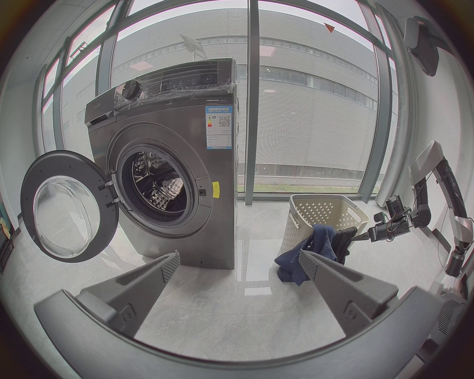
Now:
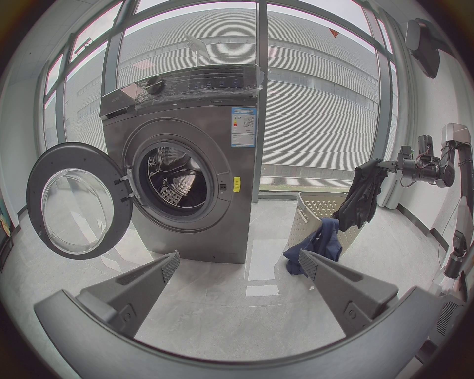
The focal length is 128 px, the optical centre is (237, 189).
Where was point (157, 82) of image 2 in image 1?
[132, 86]
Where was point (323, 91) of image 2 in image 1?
[319, 87]
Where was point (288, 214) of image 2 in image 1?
[284, 216]
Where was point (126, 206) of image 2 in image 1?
[111, 211]
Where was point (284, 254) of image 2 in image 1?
[276, 260]
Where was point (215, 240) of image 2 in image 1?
[201, 246]
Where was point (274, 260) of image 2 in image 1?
[267, 266]
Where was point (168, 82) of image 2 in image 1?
[143, 85]
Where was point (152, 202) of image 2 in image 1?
[137, 207]
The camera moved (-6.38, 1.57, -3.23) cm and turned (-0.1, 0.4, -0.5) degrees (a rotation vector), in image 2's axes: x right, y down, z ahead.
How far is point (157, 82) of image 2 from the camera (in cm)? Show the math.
Match in image 1: (132, 86)
Lens distortion: too large to triangulate
Estimated depth: about 26.2 cm
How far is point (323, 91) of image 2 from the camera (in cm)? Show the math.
Match in image 1: (319, 87)
Lens distortion: too large to triangulate
Estimated depth: about 85.5 cm
